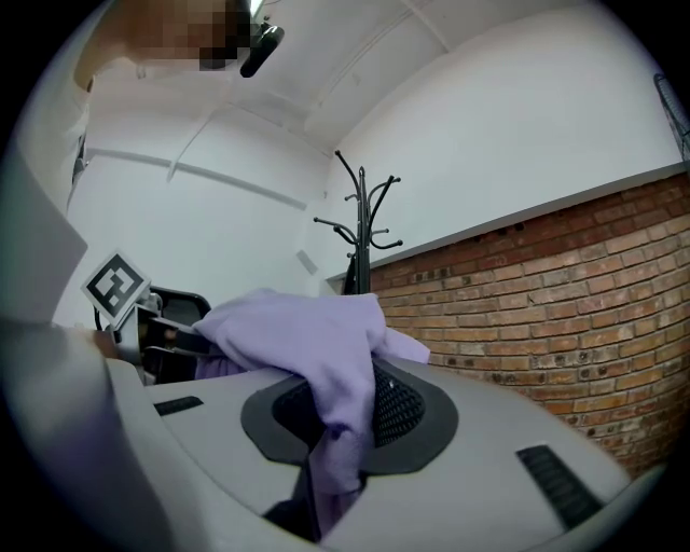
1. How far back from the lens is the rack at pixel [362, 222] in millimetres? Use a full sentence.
The z-distance from the camera to the rack at pixel [362, 222] is 559 mm.
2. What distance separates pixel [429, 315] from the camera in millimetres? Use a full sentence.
The depth of pixel [429, 315] is 727 mm.
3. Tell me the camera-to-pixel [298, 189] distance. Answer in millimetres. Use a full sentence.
The distance between the lens and pixel [298, 189] is 1444 mm.
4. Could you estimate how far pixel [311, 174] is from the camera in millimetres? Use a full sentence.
The camera is separated from pixel [311, 174] by 1561 mm.
